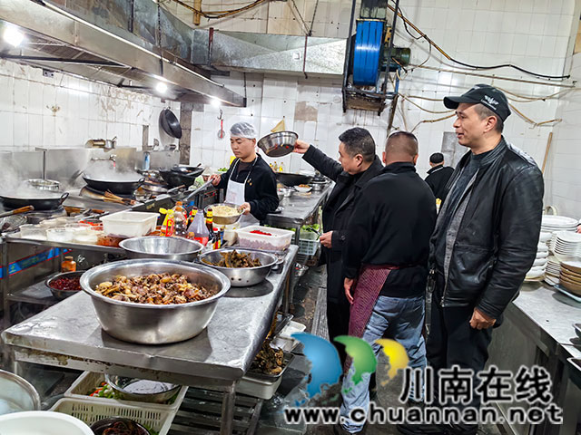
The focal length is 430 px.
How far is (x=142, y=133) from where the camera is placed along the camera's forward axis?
21.3 ft

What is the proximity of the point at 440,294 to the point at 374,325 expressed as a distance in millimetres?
428

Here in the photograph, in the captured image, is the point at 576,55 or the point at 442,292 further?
the point at 576,55

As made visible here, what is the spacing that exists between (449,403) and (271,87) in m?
6.32

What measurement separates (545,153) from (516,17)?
7.54 ft

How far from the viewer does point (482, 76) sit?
284 inches

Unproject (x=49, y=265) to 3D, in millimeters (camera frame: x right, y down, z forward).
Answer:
(-1800, 363, 3215)

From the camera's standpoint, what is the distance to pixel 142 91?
17.4 feet

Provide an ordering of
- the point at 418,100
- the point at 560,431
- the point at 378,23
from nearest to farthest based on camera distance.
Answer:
1. the point at 560,431
2. the point at 378,23
3. the point at 418,100

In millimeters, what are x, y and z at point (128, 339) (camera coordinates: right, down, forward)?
(-510, 384, 1355)

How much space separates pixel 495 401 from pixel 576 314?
645 mm

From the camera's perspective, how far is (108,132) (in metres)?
5.42

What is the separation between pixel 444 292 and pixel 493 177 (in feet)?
2.02

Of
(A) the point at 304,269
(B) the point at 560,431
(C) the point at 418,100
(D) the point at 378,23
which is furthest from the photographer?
(C) the point at 418,100

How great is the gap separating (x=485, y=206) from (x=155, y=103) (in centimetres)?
599

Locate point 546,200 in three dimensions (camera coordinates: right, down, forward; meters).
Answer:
(3.93, -0.26, 6.61)

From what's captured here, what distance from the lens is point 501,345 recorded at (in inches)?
114

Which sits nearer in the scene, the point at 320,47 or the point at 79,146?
the point at 79,146

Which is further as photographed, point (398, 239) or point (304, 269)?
point (304, 269)

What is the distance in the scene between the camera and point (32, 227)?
107 inches

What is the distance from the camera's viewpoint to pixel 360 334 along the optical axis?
8.09 ft

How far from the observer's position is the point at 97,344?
52.5 inches

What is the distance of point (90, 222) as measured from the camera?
9.67ft
